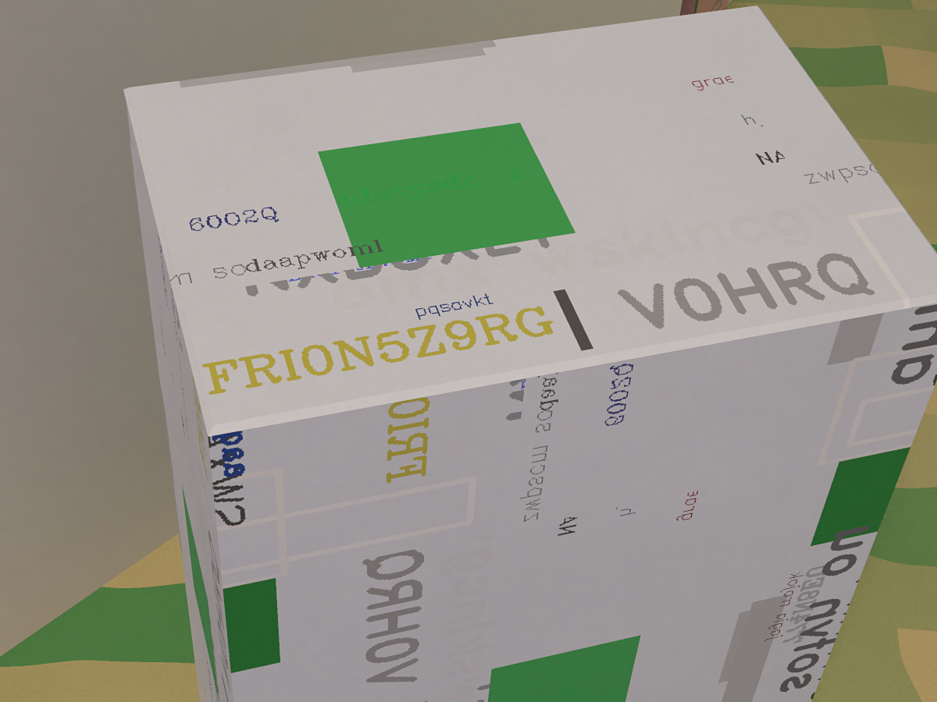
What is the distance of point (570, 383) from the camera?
7.22 inches

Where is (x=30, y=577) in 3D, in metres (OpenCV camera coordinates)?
(-0.089, 0.046, 0.325)

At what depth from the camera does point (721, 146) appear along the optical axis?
0.21 metres

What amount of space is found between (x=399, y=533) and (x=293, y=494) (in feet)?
0.06

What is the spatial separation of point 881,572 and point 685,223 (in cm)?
18.5

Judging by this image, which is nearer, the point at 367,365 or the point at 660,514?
the point at 367,365

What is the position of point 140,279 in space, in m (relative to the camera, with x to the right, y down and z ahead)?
(-0.061, -0.013, 0.299)

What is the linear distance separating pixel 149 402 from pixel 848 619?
158 mm

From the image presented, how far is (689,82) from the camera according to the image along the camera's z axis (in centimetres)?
22.0

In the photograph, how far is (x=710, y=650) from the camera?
238 millimetres

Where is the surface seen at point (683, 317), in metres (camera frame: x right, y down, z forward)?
(0.025, -0.004, 0.187)

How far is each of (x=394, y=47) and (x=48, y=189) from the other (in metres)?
0.08

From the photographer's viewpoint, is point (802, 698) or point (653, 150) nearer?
point (653, 150)

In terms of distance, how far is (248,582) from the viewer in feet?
0.63

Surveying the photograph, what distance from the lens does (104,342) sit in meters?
0.30

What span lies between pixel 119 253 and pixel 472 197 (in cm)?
11.1

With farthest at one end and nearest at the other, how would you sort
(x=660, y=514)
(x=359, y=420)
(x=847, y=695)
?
(x=847, y=695), (x=660, y=514), (x=359, y=420)

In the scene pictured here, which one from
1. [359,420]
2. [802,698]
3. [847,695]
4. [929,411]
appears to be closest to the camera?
[359,420]

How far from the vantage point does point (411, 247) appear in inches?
7.61

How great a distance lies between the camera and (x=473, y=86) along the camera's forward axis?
0.22m

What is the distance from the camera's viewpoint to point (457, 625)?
0.698 ft

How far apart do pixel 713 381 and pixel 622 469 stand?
0.055 ft

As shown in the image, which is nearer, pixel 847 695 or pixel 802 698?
pixel 802 698
